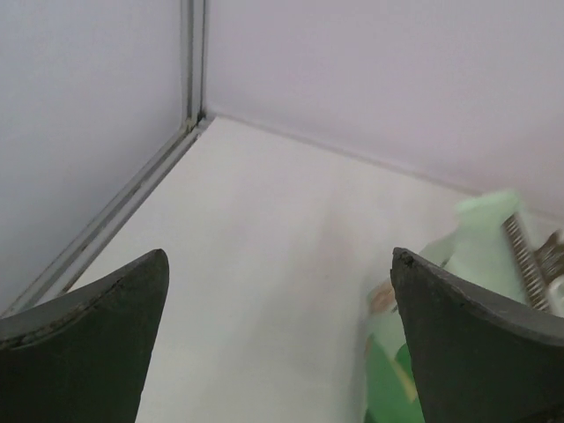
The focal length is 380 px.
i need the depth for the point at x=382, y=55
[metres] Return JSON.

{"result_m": 0.532}

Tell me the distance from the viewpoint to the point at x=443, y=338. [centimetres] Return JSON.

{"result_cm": 10.1}

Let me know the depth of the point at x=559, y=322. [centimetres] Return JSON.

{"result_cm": 7.6}

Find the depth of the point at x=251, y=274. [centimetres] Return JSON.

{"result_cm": 41.7}

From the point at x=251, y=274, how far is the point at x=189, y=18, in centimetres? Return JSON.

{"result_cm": 38.4}

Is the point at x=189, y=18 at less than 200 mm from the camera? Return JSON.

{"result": false}

